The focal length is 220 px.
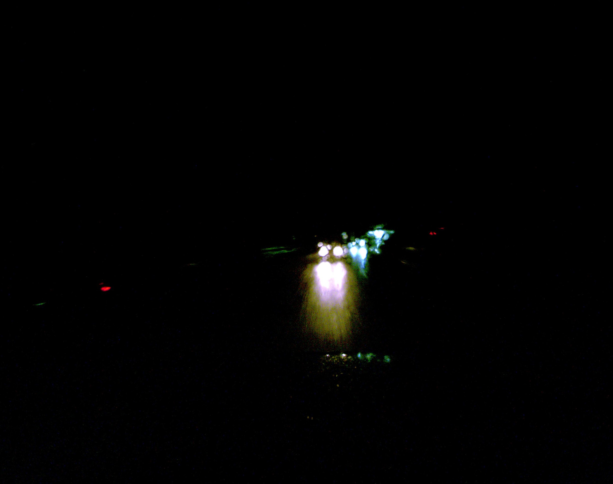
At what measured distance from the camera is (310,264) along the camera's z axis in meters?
15.3

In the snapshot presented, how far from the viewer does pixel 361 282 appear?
27.8 feet

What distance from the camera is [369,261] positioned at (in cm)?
1554

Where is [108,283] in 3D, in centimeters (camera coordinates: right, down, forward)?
(-551, 109, 596)

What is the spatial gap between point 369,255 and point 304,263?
798 cm

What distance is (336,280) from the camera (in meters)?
8.88

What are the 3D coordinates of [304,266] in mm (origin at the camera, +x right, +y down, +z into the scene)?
(-235, 1441, 13859)

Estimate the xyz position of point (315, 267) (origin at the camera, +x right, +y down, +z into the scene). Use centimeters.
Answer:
(47, 142, 1353)

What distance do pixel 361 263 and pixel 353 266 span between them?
181 centimetres

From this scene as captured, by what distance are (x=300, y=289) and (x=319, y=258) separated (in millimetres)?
12062

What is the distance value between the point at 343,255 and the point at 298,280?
9.57m

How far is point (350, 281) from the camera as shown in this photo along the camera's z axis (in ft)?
27.9

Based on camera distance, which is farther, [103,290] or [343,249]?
[343,249]

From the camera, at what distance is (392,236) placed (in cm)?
6297

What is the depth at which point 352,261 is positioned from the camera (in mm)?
16345

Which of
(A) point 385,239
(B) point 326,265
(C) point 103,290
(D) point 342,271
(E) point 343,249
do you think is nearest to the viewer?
(C) point 103,290

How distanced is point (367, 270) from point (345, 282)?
3.29 meters

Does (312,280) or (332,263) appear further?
(332,263)

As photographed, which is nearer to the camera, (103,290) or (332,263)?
(103,290)

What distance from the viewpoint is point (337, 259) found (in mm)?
18018

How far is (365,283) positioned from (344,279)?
1108mm

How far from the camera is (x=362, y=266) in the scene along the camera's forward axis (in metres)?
13.4

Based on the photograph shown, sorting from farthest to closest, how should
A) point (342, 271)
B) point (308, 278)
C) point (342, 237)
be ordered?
1. point (342, 237)
2. point (342, 271)
3. point (308, 278)
